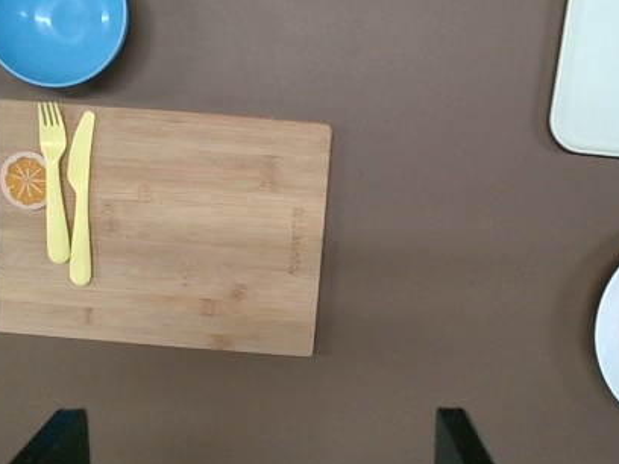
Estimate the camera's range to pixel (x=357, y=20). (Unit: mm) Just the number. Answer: 559
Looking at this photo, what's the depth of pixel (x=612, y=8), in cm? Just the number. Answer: 55.8
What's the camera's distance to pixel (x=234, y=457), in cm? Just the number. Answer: 64.2
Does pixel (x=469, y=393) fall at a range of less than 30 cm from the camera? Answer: No
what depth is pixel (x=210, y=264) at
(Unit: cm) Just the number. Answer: 59.0
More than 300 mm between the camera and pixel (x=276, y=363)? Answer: Yes
